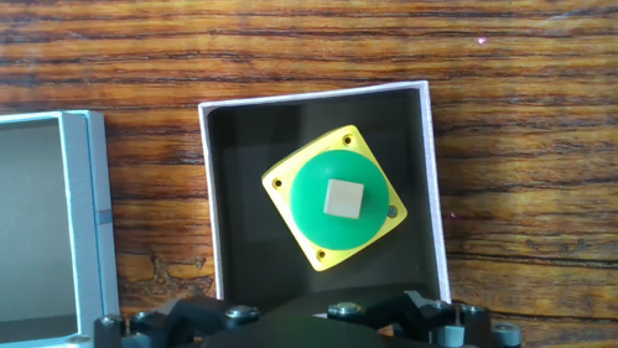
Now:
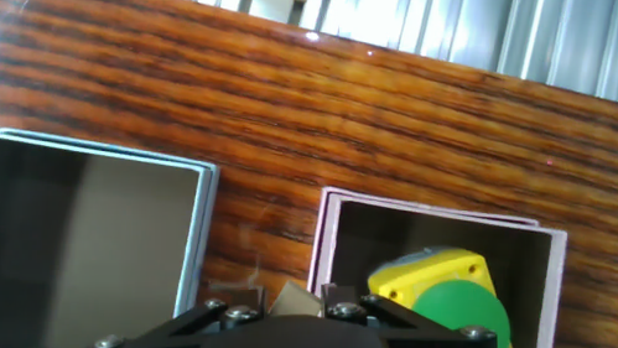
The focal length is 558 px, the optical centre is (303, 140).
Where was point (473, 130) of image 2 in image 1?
[340, 12]
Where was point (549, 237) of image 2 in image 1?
[417, 91]
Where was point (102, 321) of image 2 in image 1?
[27, 287]
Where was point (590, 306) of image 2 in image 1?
[493, 151]
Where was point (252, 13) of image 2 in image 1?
out of view
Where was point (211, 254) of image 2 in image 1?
[118, 198]
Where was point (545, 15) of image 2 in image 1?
out of view
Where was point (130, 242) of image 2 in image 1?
[35, 207]
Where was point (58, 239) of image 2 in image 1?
out of view
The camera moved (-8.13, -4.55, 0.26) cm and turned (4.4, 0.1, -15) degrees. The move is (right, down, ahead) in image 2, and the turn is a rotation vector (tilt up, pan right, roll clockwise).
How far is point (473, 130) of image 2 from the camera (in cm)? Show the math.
Match in image 1: (340, 12)
Lens distortion: small
With the camera's turn undone = (340, 12) rotated by (-4.4, -0.1, 15) degrees = (364, 69)
Disparity in x = 364 − 473 = -109 px
Pixels from centre = 364 − 303 = 61 px
Depth = (focal length × move right − pixels from centre × move ahead) / disparity = (558 × (-8.13) − 61 × 0.26) / (-109) = (-4536.54 − 15.86) / (-109) = -4552.4 / (-109) = 41.8 cm
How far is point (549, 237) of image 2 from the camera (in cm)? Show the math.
Match in image 1: (417, 91)
Lens distortion: small
With the camera's turn undone = (417, 91) rotated by (-4.4, -0.1, 15) degrees = (419, 164)
Disparity in x = 419 − 549 = -130 px
Pixels from centre = 419 − 303 = 116 px
Depth = (focal length × move right − pixels from centre × move ahead) / disparity = (558 × (-8.13) − 116 × 0.26) / (-130) = (-4536.54 − 30.16) / (-130) = -4566.7 / (-130) = 35.1 cm
